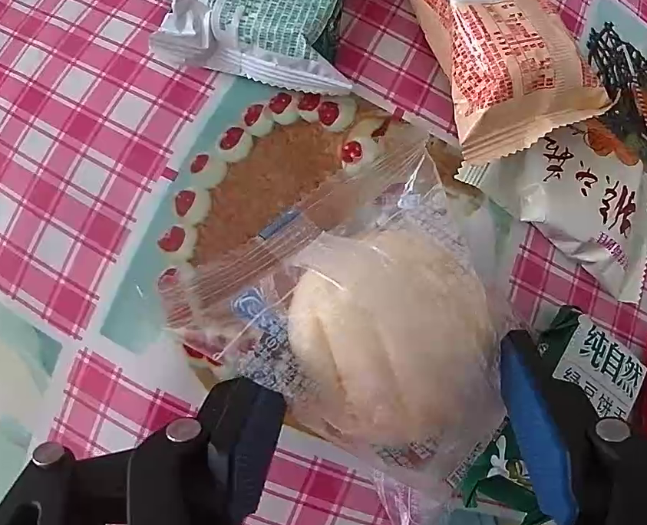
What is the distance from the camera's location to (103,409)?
0.434ft

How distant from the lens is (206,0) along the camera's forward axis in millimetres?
129

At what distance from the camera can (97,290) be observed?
13.7cm

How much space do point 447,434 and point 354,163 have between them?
9.6cm

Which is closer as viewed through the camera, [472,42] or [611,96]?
[472,42]

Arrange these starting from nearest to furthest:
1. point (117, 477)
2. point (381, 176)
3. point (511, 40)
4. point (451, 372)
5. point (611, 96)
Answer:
point (117, 477) < point (451, 372) < point (511, 40) < point (381, 176) < point (611, 96)

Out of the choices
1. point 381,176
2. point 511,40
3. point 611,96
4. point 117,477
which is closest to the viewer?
point 117,477

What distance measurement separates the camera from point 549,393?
0.275ft

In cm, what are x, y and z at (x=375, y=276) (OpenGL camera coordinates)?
(1.1, -0.3, -9.6)

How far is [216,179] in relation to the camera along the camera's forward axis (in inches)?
5.81

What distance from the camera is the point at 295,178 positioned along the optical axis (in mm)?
153

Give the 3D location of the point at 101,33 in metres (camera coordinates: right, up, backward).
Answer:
(-0.087, 0.083, -0.149)

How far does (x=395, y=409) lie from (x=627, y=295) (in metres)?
0.12

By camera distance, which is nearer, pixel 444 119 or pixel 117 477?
pixel 117 477

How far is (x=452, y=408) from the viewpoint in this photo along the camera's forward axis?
3.80 inches

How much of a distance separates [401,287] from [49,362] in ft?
0.38

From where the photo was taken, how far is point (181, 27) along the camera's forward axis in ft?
0.45

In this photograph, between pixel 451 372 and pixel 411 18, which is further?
pixel 411 18

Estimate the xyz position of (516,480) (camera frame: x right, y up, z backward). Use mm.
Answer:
(58, -70, -128)

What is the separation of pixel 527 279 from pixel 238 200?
106 millimetres

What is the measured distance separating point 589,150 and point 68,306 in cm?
19.1

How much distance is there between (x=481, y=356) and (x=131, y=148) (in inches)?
4.84

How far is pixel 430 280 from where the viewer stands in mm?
95
